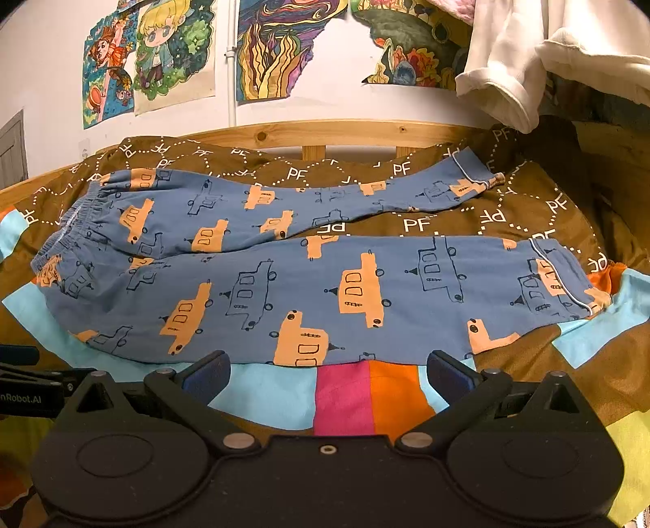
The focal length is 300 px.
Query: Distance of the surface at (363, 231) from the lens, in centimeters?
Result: About 35.1 centimeters from the camera.
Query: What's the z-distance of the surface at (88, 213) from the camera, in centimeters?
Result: I'd estimate 34.7 centimeters.
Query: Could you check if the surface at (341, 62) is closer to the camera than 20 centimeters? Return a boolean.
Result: false
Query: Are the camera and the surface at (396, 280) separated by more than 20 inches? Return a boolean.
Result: false
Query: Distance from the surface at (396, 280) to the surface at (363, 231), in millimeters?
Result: About 83 millimeters apart.
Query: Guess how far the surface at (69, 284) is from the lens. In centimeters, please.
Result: The depth is 27.2 centimeters.
